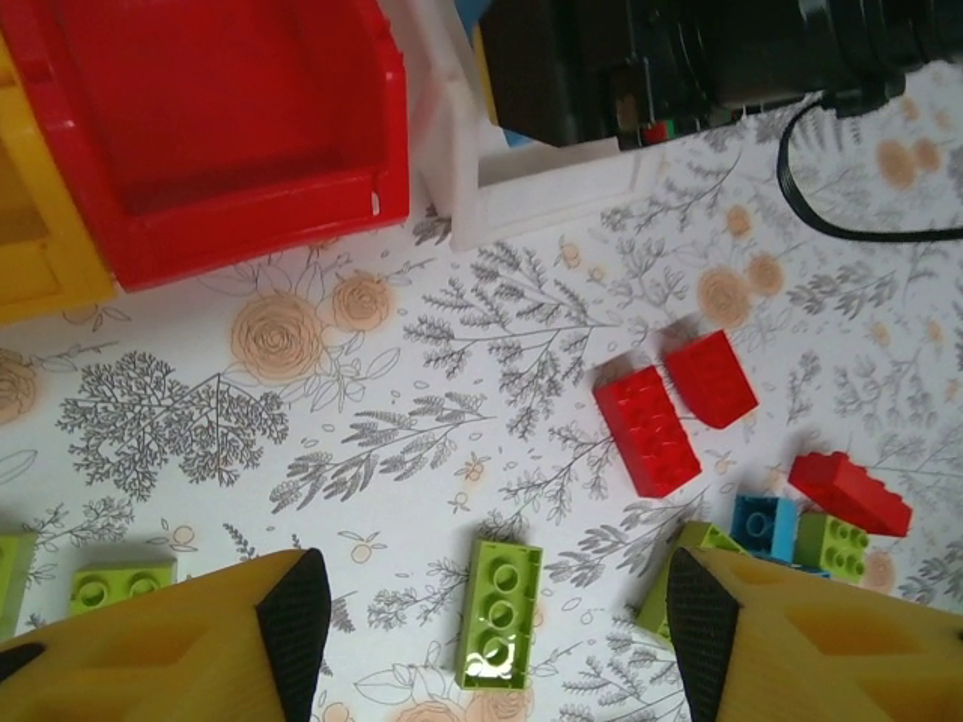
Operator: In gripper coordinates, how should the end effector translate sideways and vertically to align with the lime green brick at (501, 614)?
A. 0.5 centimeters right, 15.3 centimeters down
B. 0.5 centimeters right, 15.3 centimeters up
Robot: A
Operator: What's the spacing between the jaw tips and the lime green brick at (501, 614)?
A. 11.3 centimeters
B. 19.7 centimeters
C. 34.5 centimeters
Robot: B
